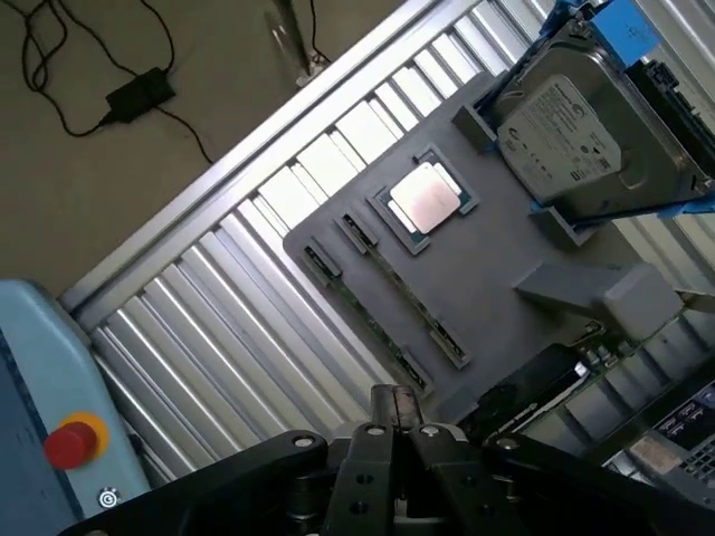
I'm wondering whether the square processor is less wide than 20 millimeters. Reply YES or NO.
NO.
